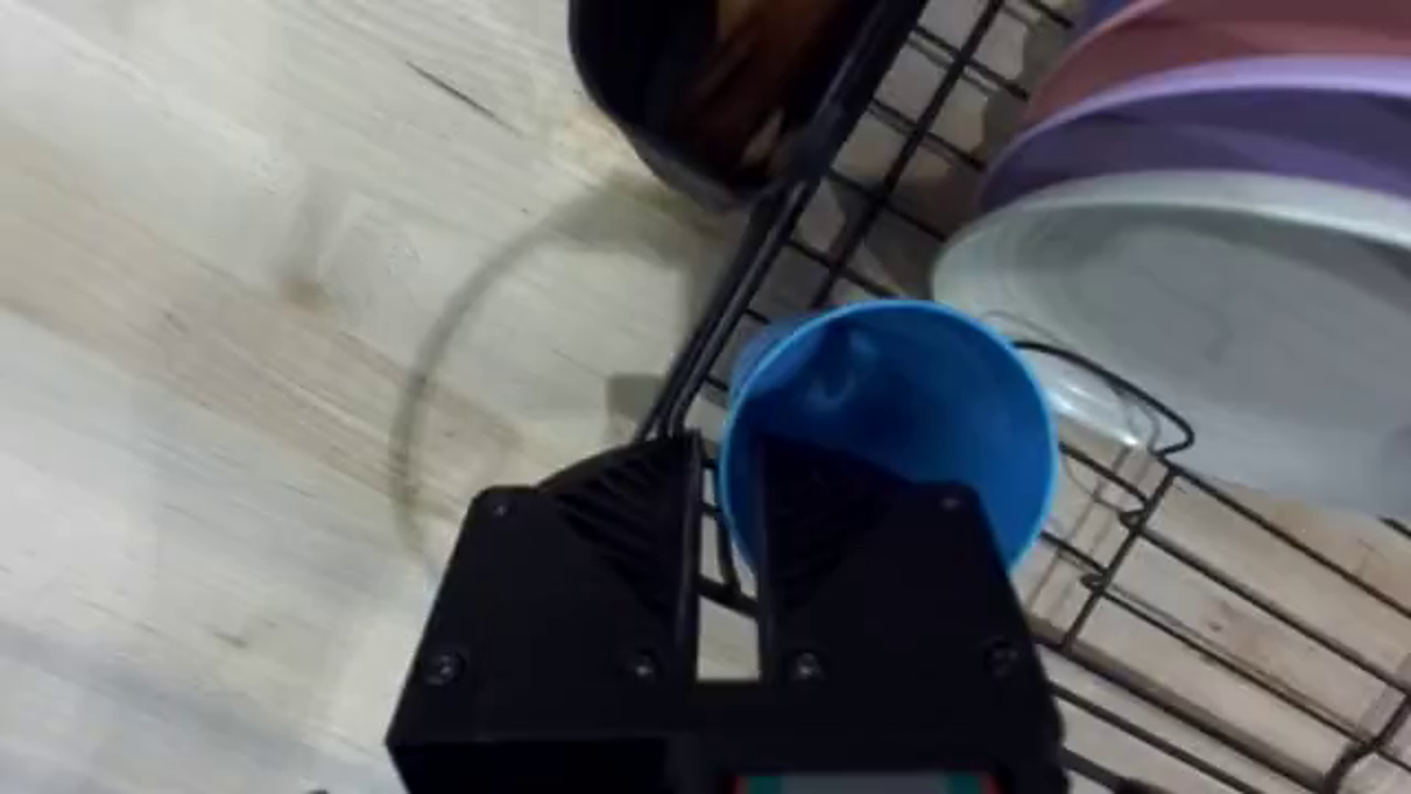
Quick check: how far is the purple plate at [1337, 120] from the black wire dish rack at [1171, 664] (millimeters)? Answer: 258 mm
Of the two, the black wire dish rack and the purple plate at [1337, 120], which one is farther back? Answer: The black wire dish rack
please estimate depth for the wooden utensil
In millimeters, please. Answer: 207 mm
